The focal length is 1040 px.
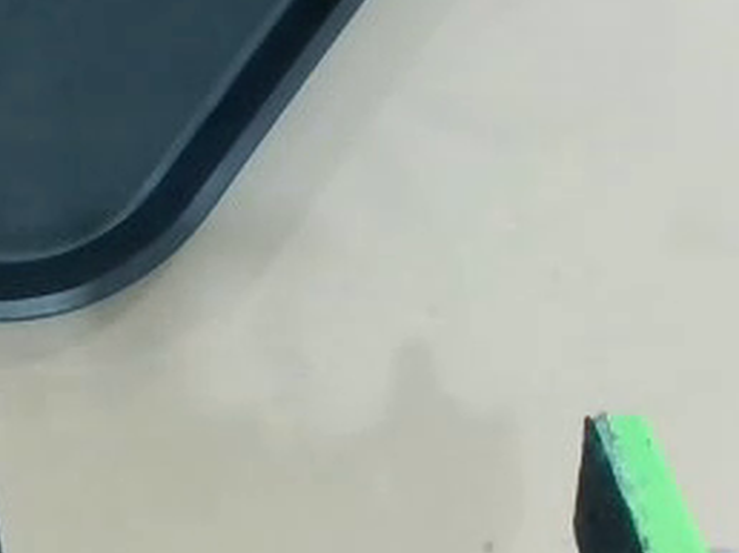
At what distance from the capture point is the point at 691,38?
0.28 metres

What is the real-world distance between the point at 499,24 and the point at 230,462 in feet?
0.43

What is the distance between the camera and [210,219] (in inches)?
9.77

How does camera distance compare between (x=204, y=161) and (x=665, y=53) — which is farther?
(x=665, y=53)

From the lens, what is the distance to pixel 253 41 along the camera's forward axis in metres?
0.25

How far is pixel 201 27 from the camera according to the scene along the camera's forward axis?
24.6 cm

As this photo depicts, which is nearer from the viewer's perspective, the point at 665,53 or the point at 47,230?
the point at 47,230

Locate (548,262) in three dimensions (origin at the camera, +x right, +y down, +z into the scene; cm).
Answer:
(4.6, -0.3, 26.3)

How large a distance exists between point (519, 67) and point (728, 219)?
7.1 centimetres

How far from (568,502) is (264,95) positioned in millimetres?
126

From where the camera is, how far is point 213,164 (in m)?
0.24

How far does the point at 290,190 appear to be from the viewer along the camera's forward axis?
25.2 centimetres

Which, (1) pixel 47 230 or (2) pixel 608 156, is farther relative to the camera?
(2) pixel 608 156

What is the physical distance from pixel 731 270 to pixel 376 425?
0.11 metres

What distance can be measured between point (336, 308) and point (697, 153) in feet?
0.36

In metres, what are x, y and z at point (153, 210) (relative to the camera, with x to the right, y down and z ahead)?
(-0.050, -0.015, 0.239)

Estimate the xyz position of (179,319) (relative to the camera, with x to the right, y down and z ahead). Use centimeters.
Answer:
(-4.5, 1.0, 24.4)

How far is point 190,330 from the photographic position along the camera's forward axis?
24.4 centimetres

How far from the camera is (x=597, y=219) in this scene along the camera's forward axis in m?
0.27

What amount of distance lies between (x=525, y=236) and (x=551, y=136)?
0.091 feet

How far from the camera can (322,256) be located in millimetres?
252
